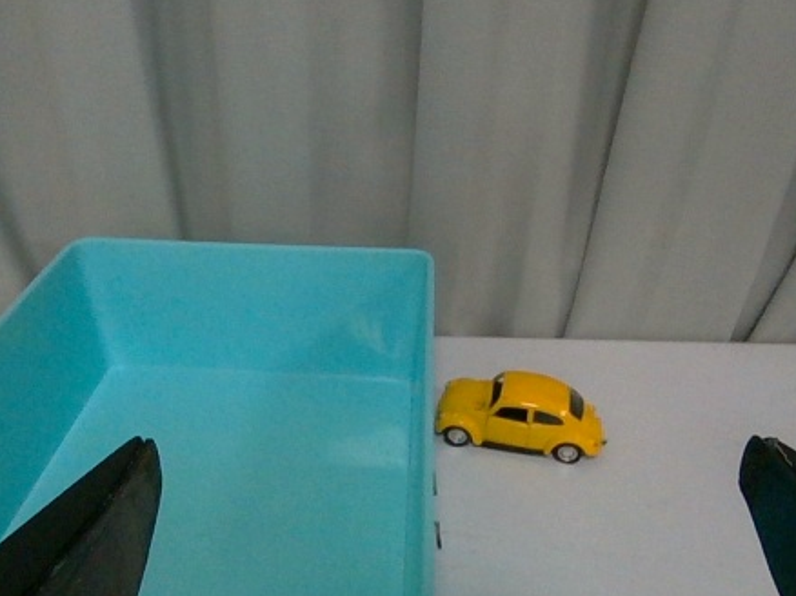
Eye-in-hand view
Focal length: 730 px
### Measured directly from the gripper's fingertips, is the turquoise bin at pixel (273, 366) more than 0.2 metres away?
yes

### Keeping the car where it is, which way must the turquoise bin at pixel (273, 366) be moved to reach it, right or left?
right

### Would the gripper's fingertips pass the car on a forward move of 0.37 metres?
yes

